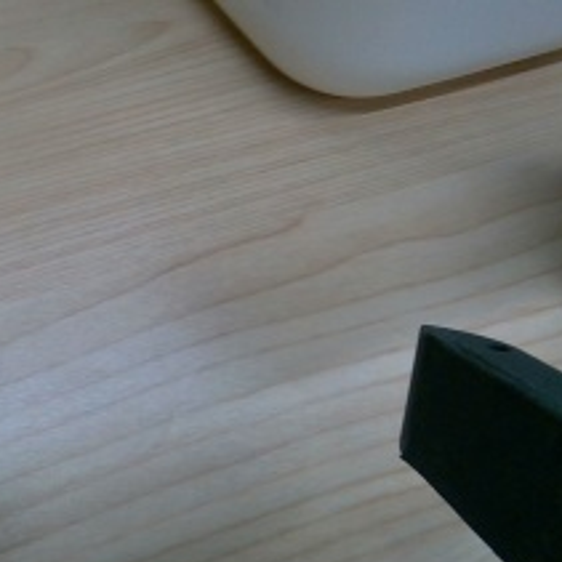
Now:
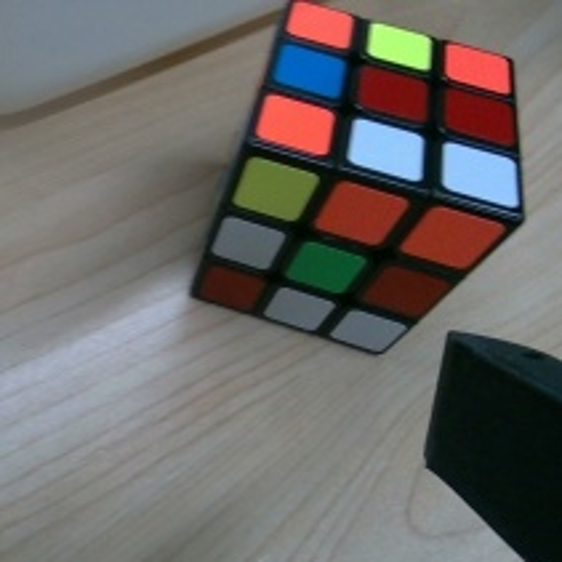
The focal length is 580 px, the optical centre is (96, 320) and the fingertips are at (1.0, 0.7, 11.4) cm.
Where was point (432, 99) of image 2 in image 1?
out of view
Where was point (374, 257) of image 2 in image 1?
out of view
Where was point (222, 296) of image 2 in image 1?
out of view
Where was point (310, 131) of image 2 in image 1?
out of view
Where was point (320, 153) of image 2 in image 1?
out of view
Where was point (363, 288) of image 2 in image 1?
out of view
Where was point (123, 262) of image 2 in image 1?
[497, 264]
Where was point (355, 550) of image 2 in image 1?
out of view
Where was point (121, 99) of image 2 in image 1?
[475, 98]
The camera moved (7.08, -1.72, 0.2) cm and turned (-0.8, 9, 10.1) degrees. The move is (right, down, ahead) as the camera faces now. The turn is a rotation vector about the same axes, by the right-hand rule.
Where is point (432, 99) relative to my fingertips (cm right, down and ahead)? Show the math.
Match in image 1: out of view, so can't triangulate
Depth ≈ 12.5 cm
Right of the camera = (x - centre x) × depth / focal length = (432 - 96) × 12.5 / 580 = 7.2 cm
Down from the camera = (y - centre y) × depth / focal length = (99 - 320) × 12.5 / 580 = -4.8 cm
From the fingertips = (right, down, depth) - fingertips = (7.2, -4.8, 12.5) - (1.0, 0.7, 11.4) = (6.2, -5.5, 1.1) cm
Between the fingers? no
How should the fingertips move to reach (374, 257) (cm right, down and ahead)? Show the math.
Match in image 1: out of view, so can't triangulate
Depth ≈ 12.9 cm
Right of the camera = (x - centre x) × depth / focal length = (374 - 96) × 12.9 / 580 = 6.2 cm
Down from the camera = (y - centre y) × depth / focal length = (257 - 320) × 12.9 / 580 = -1.4 cm
From the fingertips = (right, down, depth) - fingertips = (6.2, -1.4, 12.9) - (1.0, 0.7, 11.4) = (5.2, -2.1, 1.5) cm
Between the fingers? no
